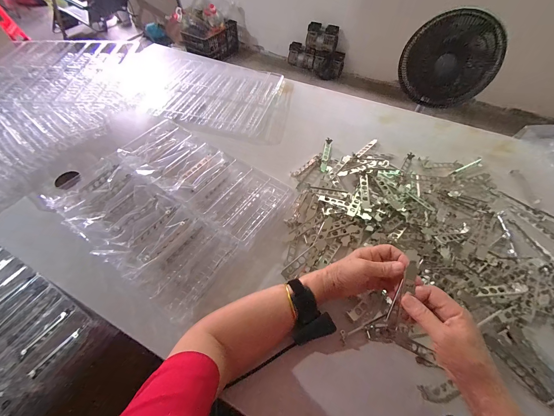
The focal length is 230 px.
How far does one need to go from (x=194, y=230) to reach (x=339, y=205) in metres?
0.328

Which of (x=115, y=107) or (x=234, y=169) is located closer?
(x=234, y=169)

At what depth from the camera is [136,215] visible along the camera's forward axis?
1.607 ft

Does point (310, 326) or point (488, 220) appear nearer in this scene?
point (310, 326)

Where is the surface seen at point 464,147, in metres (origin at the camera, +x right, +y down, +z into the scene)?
(0.577, -0.185, 0.716)

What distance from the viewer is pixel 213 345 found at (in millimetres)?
348

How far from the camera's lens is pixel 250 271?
1.566ft

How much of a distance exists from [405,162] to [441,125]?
0.260 m

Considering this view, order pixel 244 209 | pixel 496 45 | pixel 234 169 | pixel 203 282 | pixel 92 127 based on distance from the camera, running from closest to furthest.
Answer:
pixel 203 282 → pixel 244 209 → pixel 234 169 → pixel 92 127 → pixel 496 45

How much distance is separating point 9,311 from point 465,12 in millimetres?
1652

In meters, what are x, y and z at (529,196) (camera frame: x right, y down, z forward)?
(0.647, -0.029, 0.598)

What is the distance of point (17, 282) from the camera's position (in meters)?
0.600

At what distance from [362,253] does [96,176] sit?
2.006ft

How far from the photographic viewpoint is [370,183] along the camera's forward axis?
607 mm

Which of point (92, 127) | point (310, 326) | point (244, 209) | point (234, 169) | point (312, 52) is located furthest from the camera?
point (312, 52)

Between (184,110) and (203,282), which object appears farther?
(184,110)

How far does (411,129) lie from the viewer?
75.2cm

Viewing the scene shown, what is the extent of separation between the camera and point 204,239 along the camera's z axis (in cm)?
47.7

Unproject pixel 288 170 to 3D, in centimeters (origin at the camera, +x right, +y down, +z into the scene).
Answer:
(3.2, -10.2, 64.0)

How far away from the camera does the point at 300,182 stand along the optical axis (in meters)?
0.596

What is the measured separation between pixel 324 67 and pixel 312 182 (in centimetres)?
240.5

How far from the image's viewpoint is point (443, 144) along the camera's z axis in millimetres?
719

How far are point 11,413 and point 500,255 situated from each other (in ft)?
3.532
